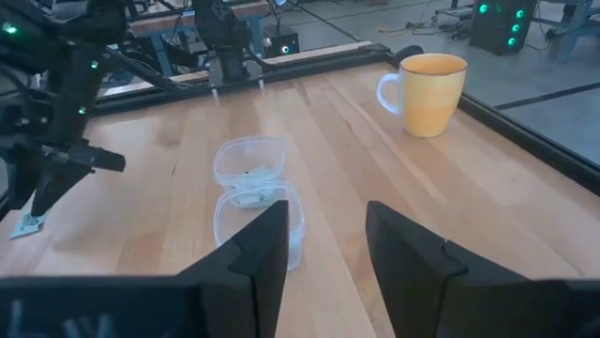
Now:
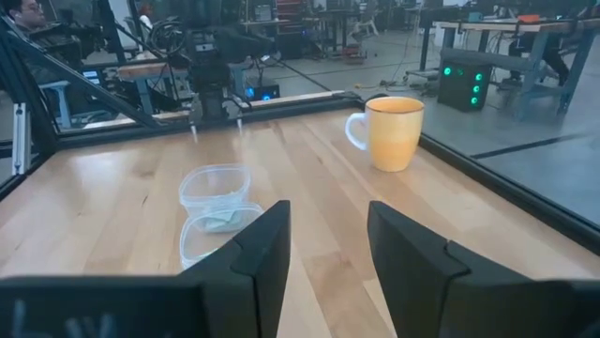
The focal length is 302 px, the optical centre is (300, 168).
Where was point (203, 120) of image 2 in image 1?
[224, 82]
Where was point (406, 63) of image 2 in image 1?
[436, 1]
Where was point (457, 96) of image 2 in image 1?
[492, 37]
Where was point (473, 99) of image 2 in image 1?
[511, 40]
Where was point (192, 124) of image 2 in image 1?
[213, 87]
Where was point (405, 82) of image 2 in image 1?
[434, 23]
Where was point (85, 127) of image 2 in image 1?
[106, 93]
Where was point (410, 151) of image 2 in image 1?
[447, 116]
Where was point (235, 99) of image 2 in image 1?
[256, 58]
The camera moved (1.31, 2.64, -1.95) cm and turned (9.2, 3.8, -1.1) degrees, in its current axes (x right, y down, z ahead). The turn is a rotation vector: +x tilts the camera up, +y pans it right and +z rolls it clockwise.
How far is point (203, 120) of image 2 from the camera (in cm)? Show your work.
Match in image 1: (224, 82)
Lens distortion: small
With the camera's turn undone = (224, 82) rotated by (-9.2, -3.8, 1.1) degrees = (206, 130)
Shift in y = 130 − 120 = 10 px
Pixels from centre = 130 − 168 = -38 px
Depth = (focal length × move down − pixels from centre × move ahead) ÷ shift = (302 × 2.64 − (-38) × (-1.95)) ÷ 10 = (797.28 − 74.1) ÷ 10 = 723.18 ÷ 10 = 72.3 cm
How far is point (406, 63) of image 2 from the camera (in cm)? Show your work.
Match in image 1: (436, 1)
Lens distortion: small
With the camera's turn undone = (436, 1) rotated by (-9.2, -3.8, 1.1) degrees = (407, 65)
Shift in y = 65 − 63 = 2 px, too small to triangulate
Estimated depth ≈ 489.3 cm
